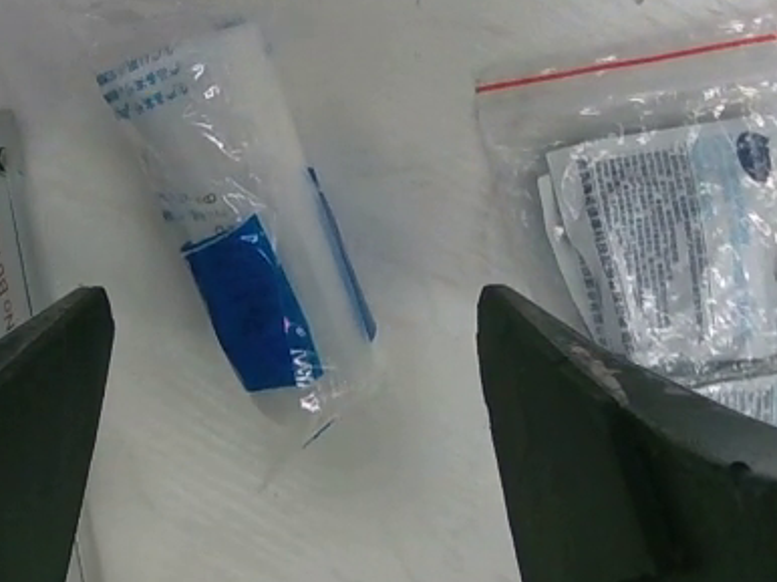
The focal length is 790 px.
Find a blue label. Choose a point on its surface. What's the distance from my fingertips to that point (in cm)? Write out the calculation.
Where the fingertips would meet: at (289, 303), depth ≈ 14.9 cm
Blue label: at (256, 315), depth ≈ 15.8 cm
Forward = object depth − fingertip depth = 15.8 − 14.9 = 0.9 cm
Right of the fingertips ≈ -0.7 cm
Down from the fingertips ≈ 0.4 cm
Total distance = √(forward² + right² + down²) = √(0.9² + (-0.7)² + 0.4²) = 1.2 cm
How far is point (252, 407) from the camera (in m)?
0.198
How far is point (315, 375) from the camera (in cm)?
15.9
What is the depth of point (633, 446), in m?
0.081
